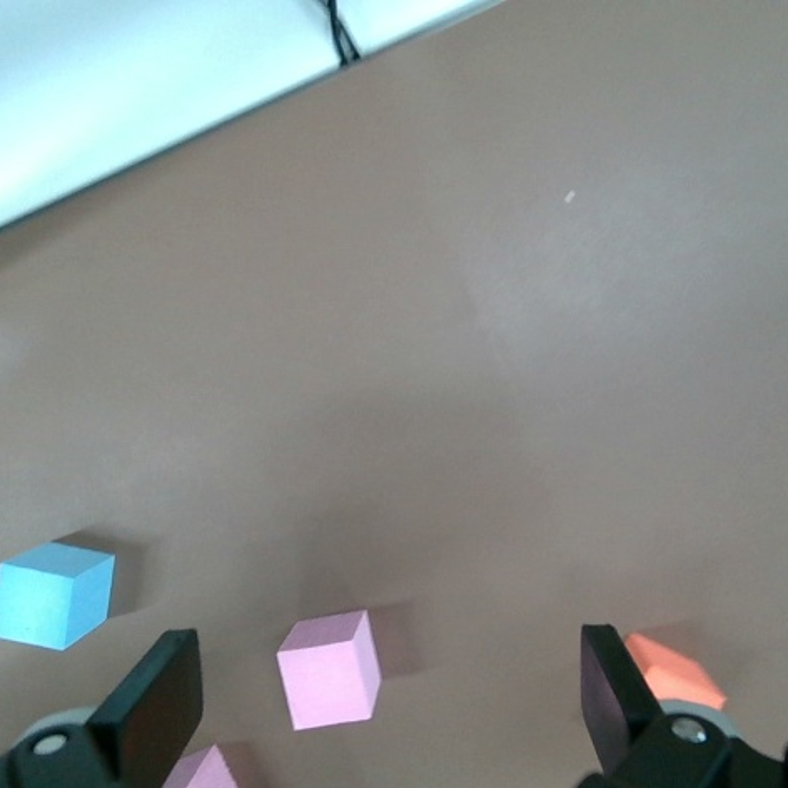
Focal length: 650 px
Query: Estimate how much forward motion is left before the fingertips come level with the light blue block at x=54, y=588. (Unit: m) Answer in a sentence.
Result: Depth-wise, along the approach, the light blue block at x=54, y=588 lies in front of the fingers by 0.320 meters.
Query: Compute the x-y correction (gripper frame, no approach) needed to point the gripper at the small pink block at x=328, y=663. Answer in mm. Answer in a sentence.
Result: In the gripper frame, pointing the fingers straight at the small pink block at x=328, y=663 calls for a shift of 66 millimeters left and 172 millimeters down.
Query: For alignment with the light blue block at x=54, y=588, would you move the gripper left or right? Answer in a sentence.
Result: Relative to my fingers, the light blue block at x=54, y=588 is on my left.
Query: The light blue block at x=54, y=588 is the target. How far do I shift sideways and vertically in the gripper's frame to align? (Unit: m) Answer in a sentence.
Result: To line the gripper up with the light blue block at x=54, y=588 in its own frame, it should move 0.279 meters left and 0.121 meters down.
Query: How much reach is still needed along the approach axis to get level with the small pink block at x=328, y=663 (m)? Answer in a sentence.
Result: Measured along the approach axis, the fingertips are short of the small pink block at x=328, y=663 by 0.303 meters.
